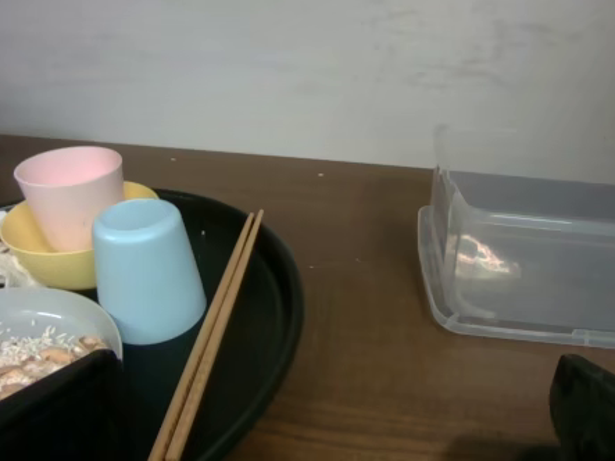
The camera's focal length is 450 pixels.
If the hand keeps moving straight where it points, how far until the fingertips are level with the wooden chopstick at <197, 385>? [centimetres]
Approx. 13.6cm.
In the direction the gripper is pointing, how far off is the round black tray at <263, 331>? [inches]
Around 7.7in forward.
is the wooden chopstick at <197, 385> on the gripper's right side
No
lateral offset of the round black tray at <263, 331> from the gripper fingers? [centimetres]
Just about 5.5cm left.
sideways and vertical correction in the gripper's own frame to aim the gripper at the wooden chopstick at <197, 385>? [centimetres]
Go 8.6cm left and 14.4cm down.
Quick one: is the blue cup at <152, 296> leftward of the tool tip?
Yes
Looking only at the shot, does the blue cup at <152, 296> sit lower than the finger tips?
No.
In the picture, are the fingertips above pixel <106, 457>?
Yes.
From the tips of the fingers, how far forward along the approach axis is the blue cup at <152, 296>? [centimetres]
About 17.7cm, forward only.
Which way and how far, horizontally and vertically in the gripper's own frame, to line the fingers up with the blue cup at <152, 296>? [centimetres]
Go 12.4cm left and 10.7cm down.
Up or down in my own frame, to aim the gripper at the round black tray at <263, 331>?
Go down.
